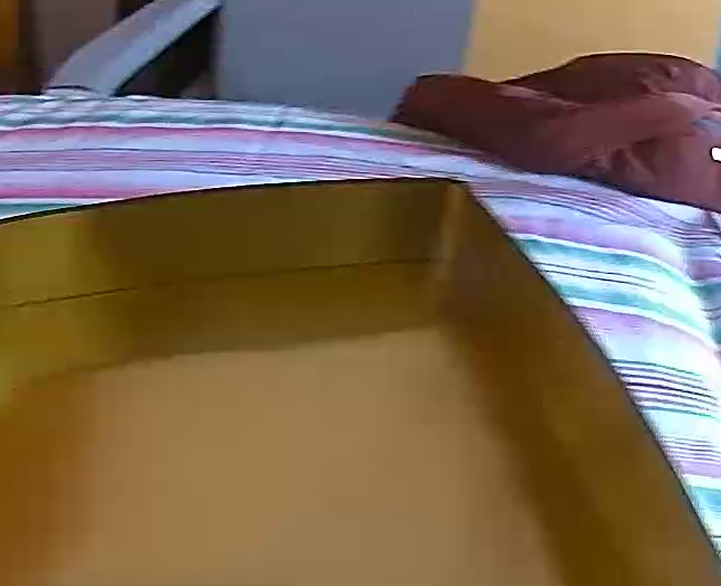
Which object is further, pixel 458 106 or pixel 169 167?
pixel 458 106

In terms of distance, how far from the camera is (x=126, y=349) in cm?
31.3

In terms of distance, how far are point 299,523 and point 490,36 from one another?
92.3 centimetres

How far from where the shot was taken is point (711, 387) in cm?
33.9

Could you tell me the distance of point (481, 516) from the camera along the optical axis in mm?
262

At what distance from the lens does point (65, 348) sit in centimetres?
30.9

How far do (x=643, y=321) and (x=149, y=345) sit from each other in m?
0.268

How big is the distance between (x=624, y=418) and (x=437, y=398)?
0.299 ft

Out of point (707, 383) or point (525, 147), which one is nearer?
point (707, 383)

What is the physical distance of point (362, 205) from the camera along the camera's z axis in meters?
0.358

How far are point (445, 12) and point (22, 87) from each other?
838 mm

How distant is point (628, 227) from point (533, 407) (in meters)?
0.210

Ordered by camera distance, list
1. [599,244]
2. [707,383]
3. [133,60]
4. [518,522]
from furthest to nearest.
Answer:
[133,60] → [599,244] → [707,383] → [518,522]

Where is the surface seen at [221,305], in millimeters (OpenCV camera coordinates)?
(-69, 6, 345)

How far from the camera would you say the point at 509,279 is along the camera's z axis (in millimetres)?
332

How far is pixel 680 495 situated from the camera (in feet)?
0.694

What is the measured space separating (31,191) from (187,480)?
258 mm

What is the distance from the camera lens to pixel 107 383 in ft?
0.969

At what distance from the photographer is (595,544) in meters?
0.249

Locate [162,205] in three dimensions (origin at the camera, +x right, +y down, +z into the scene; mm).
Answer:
(-97, -45, 334)

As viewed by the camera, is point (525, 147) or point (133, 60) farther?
point (133, 60)

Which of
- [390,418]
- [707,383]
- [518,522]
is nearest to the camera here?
[518,522]

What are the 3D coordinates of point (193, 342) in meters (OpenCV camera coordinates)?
(-0.079, 0.023, 0.322)
